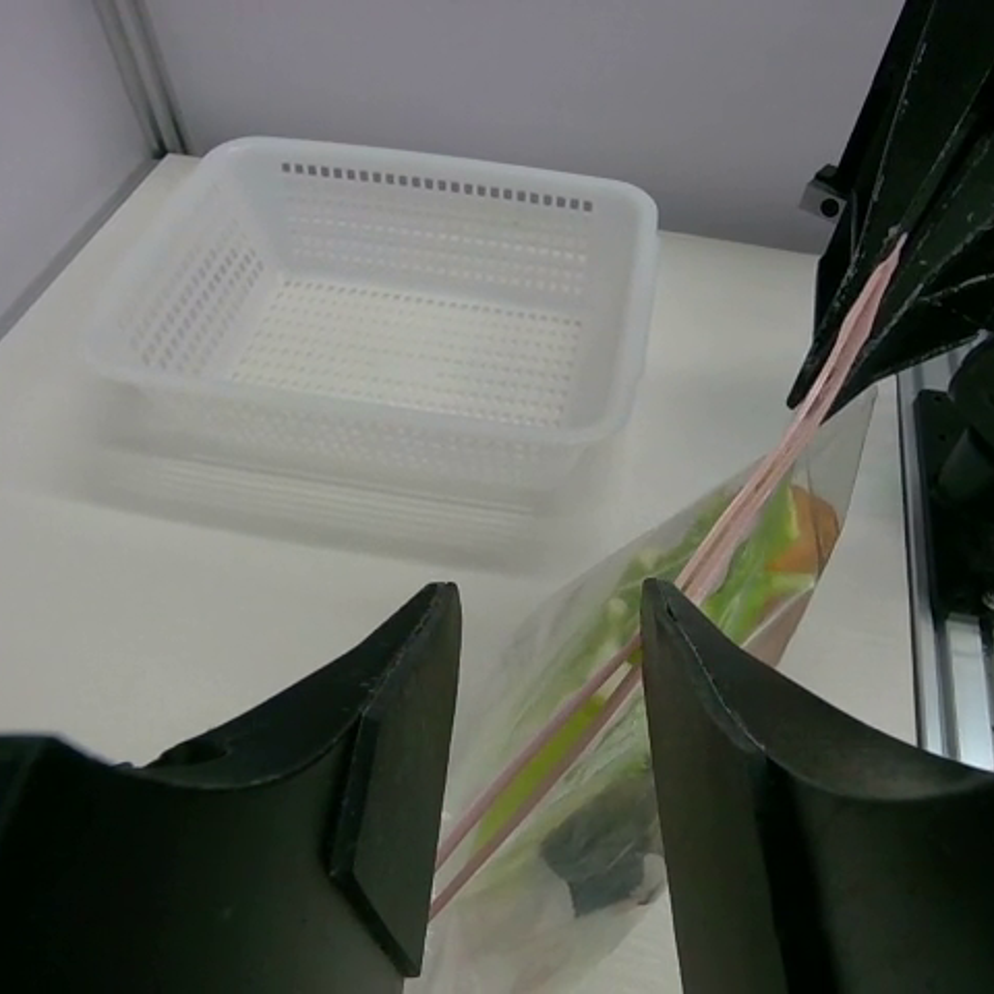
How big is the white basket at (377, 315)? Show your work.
Actual size ≈ 35.5 cm
Opposite edges: (112, 279), (644, 350)
Size in the image = √((644 - 112)² + (350 - 279)²) = 537 px
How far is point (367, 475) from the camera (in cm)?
56.0
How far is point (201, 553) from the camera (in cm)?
52.9
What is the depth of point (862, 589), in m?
0.532
